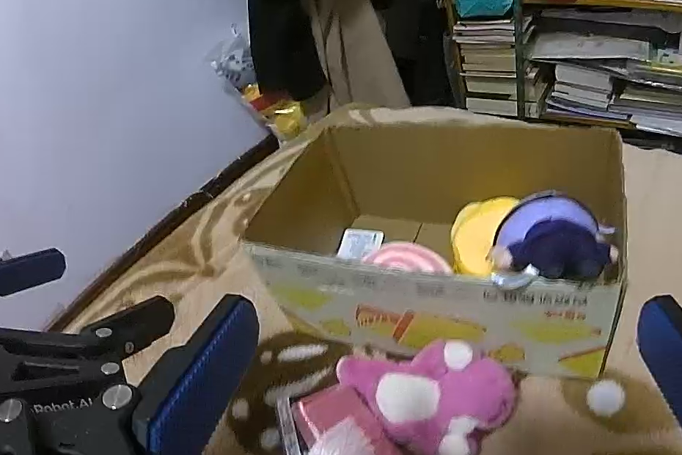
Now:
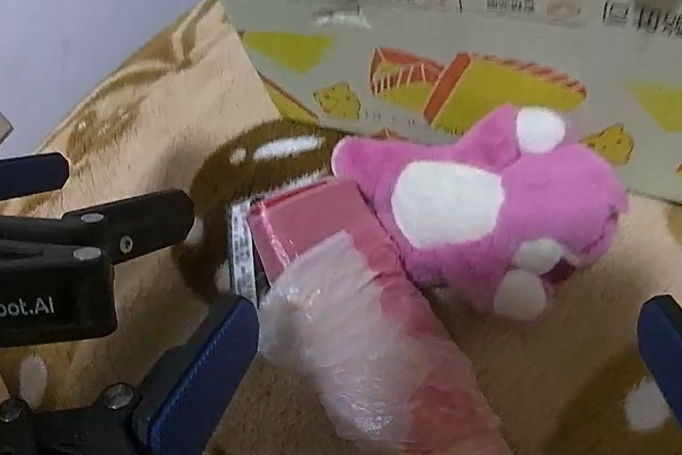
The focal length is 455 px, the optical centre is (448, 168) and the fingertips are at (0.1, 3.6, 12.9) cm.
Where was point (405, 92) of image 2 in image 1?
[378, 326]
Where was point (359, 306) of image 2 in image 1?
out of view
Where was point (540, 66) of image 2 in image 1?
[456, 317]
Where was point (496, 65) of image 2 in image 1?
[430, 317]
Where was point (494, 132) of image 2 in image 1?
[431, 357]
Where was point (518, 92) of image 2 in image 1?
[445, 330]
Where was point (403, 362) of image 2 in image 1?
out of view
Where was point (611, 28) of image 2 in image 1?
[490, 302]
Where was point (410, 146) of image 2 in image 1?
[384, 362]
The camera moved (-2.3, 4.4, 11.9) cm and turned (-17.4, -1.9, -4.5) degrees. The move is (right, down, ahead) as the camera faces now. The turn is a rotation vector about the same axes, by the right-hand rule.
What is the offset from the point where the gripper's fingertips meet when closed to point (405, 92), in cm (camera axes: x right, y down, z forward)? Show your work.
In image 1: (378, 326)
Lens distortion: too large to triangulate
Depth ≈ 19.4 cm
Right of the camera = (x − centre x) × depth / focal length = (405 − 448) × 19.4 / 455 = -1.8 cm
Down from the camera = (y − centre y) × depth / focal length = (92 − 168) × 19.4 / 455 = -3.2 cm
Offset = (right, down, depth) − fingertips = (-1.8, -3.2, 19.4) − (0.1, 3.6, 12.9) = (-1.9, -6.8, 6.5) cm
Would closing now pinch that exact spot? no
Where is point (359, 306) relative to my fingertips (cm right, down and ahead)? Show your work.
In image 1: out of view, so can't triangulate
Depth ≈ 13.8 cm
Right of the camera ≈ -2.8 cm
Down from the camera ≈ 4.4 cm
Offset = (right, down, depth) − fingertips = (-2.8, 4.4, 13.8) − (0.1, 3.6, 12.9) = (-2.9, 0.8, 0.9) cm
Would closing now pinch that exact spot? maybe
